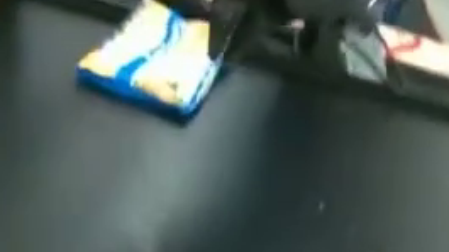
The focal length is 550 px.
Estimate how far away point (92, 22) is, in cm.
57.7
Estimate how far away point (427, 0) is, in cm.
307.7
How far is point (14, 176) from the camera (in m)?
0.413
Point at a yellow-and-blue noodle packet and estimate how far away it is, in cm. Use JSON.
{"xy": [155, 60], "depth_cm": 52.2}
